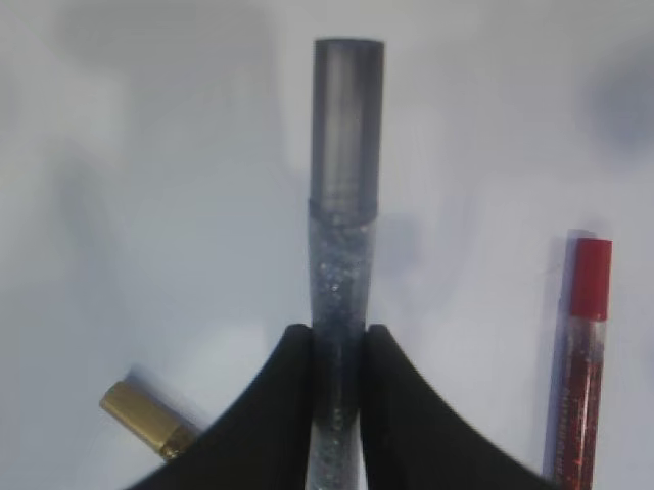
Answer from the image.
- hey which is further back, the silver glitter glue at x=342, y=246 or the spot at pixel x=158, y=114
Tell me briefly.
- The spot at pixel x=158, y=114 sits farther back.
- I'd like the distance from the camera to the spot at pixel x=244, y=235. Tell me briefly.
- Around 8.5 in.
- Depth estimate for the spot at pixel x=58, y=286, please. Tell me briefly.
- About 8.6 in from the camera.
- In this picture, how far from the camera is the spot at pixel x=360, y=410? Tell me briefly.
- 4.4 in from the camera.
